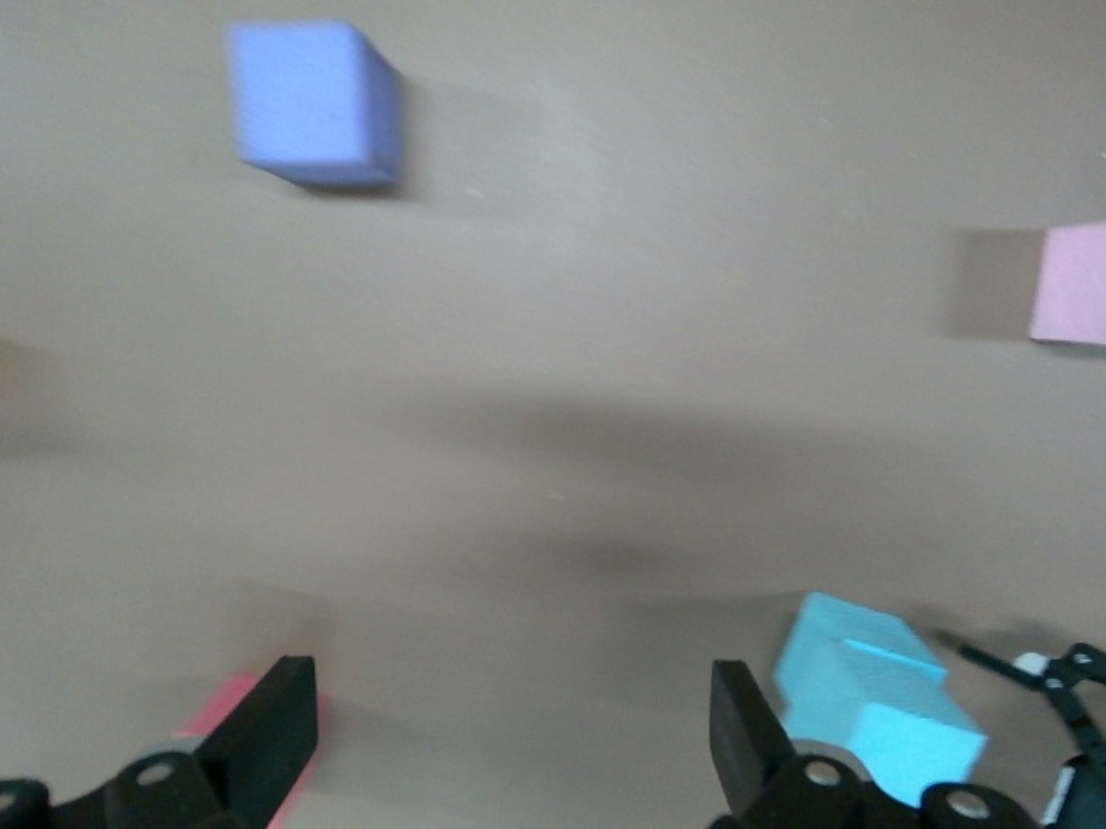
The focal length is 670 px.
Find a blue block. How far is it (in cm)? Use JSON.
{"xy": [313, 87], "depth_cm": 30.1}
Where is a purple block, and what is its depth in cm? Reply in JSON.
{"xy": [1068, 315], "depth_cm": 34.9}
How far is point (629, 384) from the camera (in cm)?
38.7
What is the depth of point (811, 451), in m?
0.391
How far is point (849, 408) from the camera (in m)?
0.385
